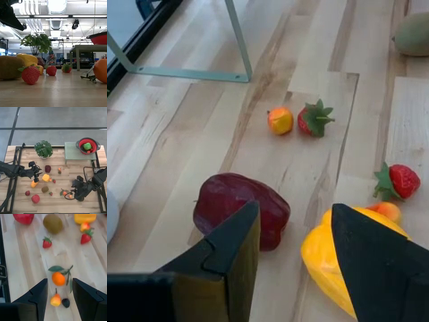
Q: Move the jaws to point at the yellow fruit at pixel 323,254: how far each way?
Options: 2.8 centimeters to the left, 7.4 centimeters up | 2.8 centimeters to the left, 7.4 centimeters down | 2.8 centimeters to the right, 7.4 centimeters down | 2.8 centimeters to the right, 7.4 centimeters up
A: 2.8 centimeters to the right, 7.4 centimeters down
Q: how far left-right is the maroon fruit at pixel 223,199 relative to the hand
Options: 4.9 centimeters to the left | 4.9 centimeters to the right
A: 4.9 centimeters to the left
Q: What forward advance puts the fingertips level with the maroon fruit at pixel 223,199?
Options: 11.9 centimeters | 1.2 centimeters | 2.5 centimeters | 5.5 centimeters
A: 11.9 centimeters
